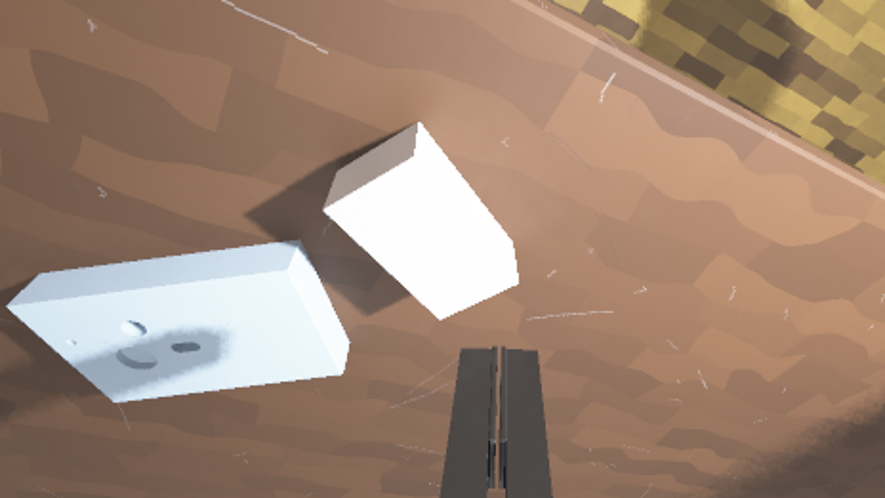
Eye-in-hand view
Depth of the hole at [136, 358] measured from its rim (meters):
0.004
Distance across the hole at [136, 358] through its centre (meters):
0.017
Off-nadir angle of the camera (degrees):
41
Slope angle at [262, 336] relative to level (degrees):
0
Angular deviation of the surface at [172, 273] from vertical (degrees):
0
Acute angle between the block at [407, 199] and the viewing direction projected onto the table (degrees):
36
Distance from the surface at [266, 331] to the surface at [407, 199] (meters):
0.104
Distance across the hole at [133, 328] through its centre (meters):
0.010
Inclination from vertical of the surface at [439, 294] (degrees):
90
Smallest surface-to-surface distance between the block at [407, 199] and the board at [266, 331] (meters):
0.037
